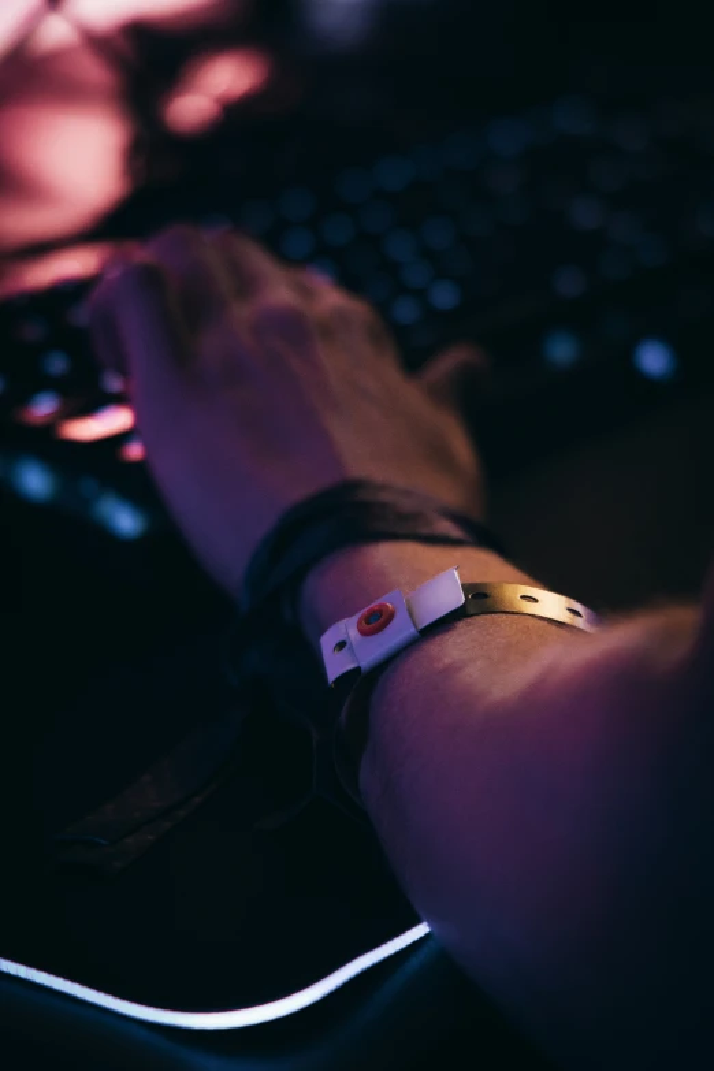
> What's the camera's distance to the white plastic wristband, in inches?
approx. 11.3 inches
